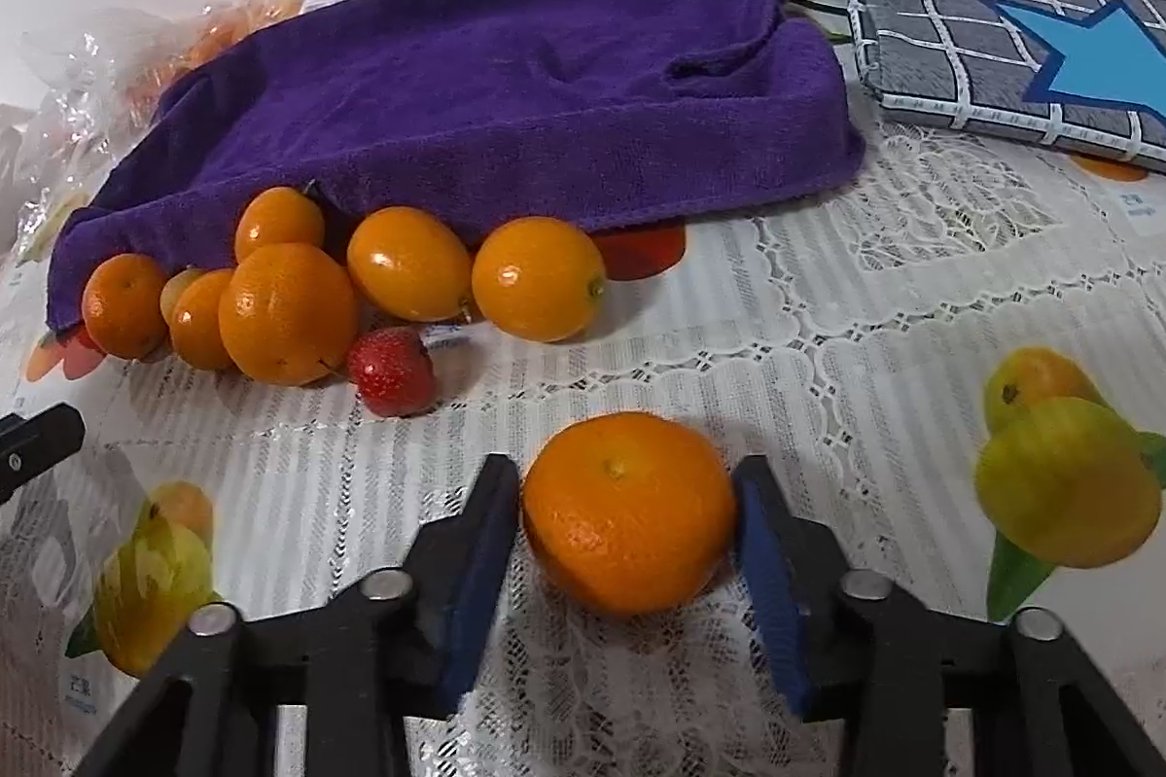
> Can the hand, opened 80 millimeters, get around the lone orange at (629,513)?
Yes.
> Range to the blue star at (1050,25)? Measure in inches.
From the viewpoint of this photo, the blue star at (1050,25) is 8.5 inches away.
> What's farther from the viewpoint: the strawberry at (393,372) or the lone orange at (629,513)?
Seen from the camera, of the strawberry at (393,372) and the lone orange at (629,513) the further one is the strawberry.
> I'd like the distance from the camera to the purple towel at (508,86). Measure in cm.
In camera coordinates, the purple towel at (508,86) has a depth of 25.3 centimeters.
